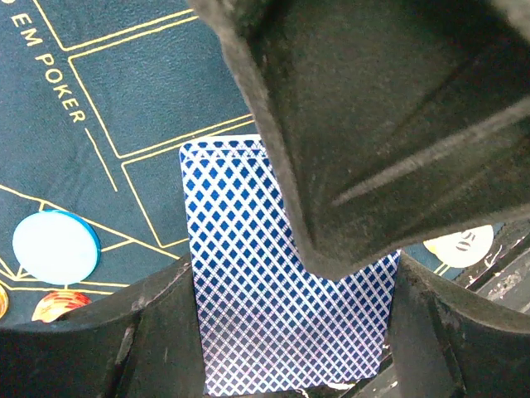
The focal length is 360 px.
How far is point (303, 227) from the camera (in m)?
0.08
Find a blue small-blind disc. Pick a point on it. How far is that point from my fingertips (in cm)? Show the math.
Where the fingertips would meet: at (300, 245), depth ~ 14.9 cm
Blue small-blind disc: at (55, 240), depth ~ 22.0 cm
Ahead = object depth - fingertip depth = 22.0 - 14.9 = 7.1 cm
Right of the fingertips ~ -15.4 cm
Down from the fingertips ~ 0.6 cm
Total distance = sqrt(ahead**2 + right**2 + down**2) = sqrt(7.1**2 + (-15.4)**2 + 0.6**2) = 17.0 cm
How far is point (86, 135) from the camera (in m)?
0.21
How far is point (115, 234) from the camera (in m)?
0.23
